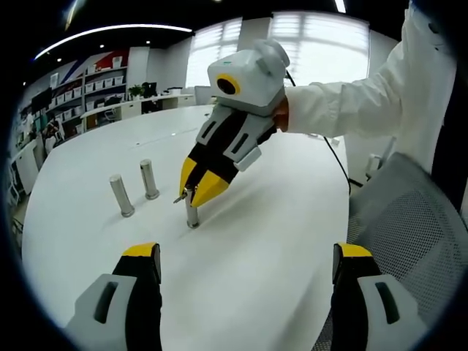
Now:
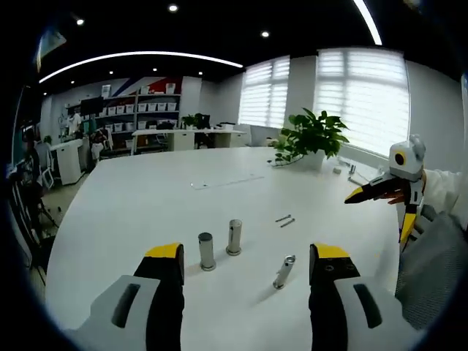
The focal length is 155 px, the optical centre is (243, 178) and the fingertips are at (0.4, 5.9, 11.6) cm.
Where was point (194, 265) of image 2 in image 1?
[117, 214]
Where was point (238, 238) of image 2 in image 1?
[152, 180]
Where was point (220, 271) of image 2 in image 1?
[139, 215]
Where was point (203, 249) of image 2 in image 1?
[117, 194]
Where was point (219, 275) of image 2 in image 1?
[138, 219]
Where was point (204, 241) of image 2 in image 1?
[114, 183]
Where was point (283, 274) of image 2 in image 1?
[189, 210]
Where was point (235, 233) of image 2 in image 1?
[147, 174]
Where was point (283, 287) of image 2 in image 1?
[198, 226]
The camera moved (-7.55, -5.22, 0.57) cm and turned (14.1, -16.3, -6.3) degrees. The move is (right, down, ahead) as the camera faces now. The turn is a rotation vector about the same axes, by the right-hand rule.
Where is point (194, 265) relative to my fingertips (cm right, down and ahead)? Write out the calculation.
Match in image 1: (117, 214)
Lens distortion: too large to triangulate
Estimated depth ≈ 21.1 cm
Right of the camera ≈ -7.8 cm
Down from the camera ≈ 13.9 cm
Offset = (right, down, depth) - fingertips = (-7.8, 13.9, 21.1) - (0.4, 5.9, 11.6) = (-8.2, 8.0, 9.5) cm
If I closed now, would that point be between the fingertips? no
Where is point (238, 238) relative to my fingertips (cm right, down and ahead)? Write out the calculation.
Match in image 1: (152, 180)
Lens distortion: too large to triangulate
Estimated depth ≈ 23.8 cm
Right of the camera ≈ -0.8 cm
Down from the camera ≈ 9.8 cm
Offset = (right, down, depth) - fingertips = (-0.8, 9.8, 23.8) - (0.4, 5.9, 11.6) = (-1.2, 3.9, 12.2) cm
If I closed now, would that point be between the fingertips? no
